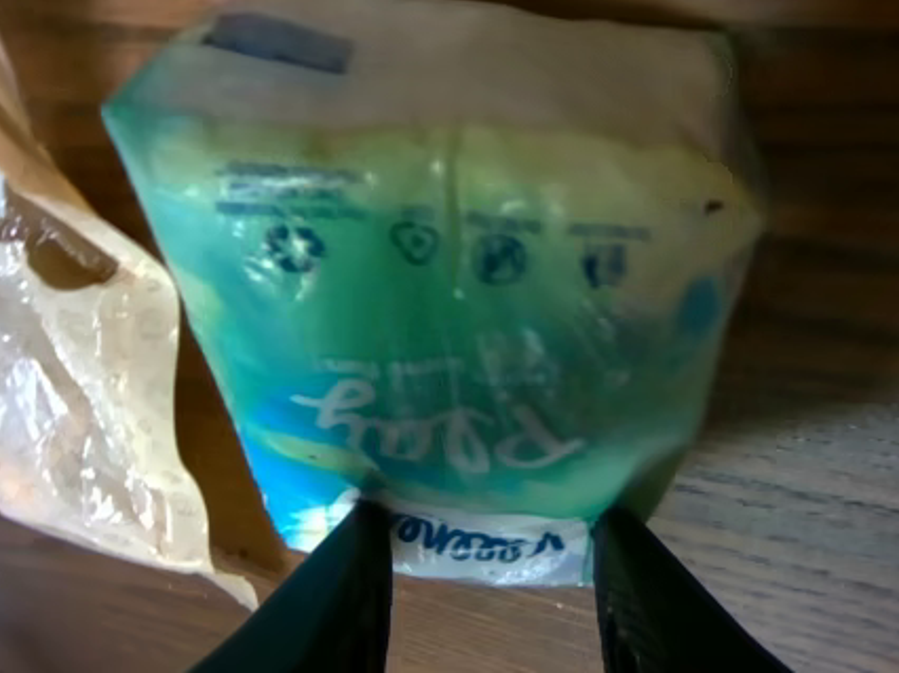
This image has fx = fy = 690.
- Are my fingertips within 3.4 inches of the crinkly teal plastic packet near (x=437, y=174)?
(1) Yes
(2) No
- 1
